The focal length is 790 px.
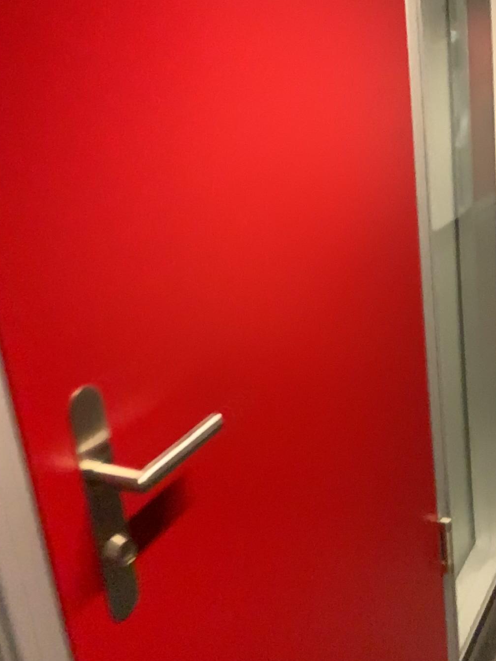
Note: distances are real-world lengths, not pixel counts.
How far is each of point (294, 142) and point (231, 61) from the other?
163 mm

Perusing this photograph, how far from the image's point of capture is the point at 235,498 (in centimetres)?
92

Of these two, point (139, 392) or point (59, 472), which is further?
point (139, 392)

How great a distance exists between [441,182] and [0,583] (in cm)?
145

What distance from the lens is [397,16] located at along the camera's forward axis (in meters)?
1.27

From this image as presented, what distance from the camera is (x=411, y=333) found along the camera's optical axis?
4.67ft

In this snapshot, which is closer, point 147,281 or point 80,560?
point 80,560

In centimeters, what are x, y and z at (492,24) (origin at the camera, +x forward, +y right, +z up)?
(180, 57, 71)

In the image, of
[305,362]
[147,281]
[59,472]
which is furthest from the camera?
[305,362]

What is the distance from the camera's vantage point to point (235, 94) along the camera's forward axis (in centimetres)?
87

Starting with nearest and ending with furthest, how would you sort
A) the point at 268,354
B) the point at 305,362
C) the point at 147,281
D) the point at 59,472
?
the point at 59,472
the point at 147,281
the point at 268,354
the point at 305,362

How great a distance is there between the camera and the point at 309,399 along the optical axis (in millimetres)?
1070

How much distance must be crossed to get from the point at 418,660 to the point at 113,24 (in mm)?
1321

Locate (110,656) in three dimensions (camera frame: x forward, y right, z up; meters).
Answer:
(0.75, -0.13, -0.31)

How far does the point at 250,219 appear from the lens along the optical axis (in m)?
0.91

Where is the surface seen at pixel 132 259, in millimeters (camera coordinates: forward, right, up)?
(739, -108, 66)

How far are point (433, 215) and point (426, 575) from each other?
0.79 meters

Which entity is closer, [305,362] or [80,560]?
[80,560]

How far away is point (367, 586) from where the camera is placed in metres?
1.29

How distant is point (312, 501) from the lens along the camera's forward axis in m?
1.10

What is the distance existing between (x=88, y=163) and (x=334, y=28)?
0.54m

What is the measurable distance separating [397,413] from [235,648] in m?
0.56

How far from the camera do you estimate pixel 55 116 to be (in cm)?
65
